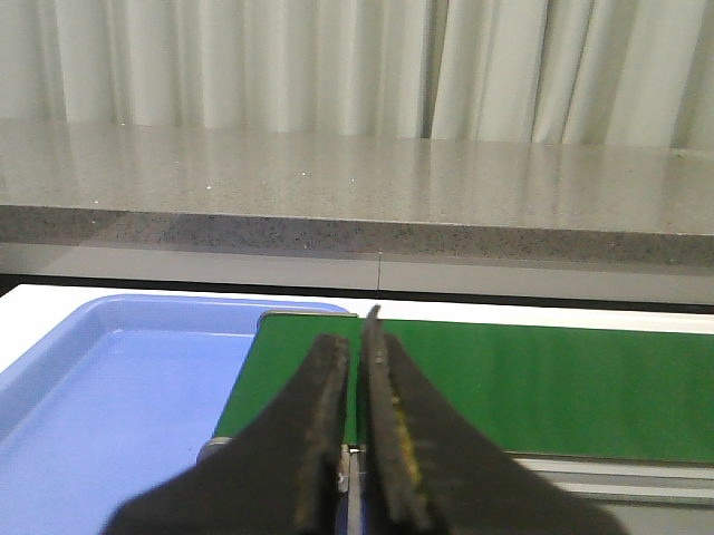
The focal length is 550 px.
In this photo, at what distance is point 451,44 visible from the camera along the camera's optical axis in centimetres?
112.5

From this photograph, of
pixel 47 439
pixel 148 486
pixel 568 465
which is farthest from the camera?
pixel 47 439

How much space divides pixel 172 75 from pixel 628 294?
99.5 centimetres

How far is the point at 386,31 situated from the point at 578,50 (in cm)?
39.2

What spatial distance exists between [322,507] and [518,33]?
1.184 m

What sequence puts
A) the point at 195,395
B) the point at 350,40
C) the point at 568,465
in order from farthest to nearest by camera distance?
the point at 350,40 → the point at 195,395 → the point at 568,465

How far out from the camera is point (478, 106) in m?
1.187

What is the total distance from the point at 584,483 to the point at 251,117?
1.070m

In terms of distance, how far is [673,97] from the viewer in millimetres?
1140

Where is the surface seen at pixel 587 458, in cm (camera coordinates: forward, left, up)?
(30.1, -12.5, -11.8)

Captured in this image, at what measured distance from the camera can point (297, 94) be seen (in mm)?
1181

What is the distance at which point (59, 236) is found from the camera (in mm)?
618

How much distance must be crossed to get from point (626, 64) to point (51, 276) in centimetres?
113.7

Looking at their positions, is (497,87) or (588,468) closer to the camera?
(588,468)

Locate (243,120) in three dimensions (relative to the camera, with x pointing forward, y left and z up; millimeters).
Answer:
(1222, 254, 272)

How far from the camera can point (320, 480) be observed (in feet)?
0.222

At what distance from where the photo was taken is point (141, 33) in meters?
1.126

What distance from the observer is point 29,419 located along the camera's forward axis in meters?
0.409

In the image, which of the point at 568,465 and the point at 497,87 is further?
the point at 497,87

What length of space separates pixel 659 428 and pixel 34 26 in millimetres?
1284

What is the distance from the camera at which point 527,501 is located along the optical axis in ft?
0.202

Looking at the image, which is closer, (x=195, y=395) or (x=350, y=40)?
(x=195, y=395)

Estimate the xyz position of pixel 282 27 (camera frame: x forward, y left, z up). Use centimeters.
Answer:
(111.2, 15.2, 43.6)
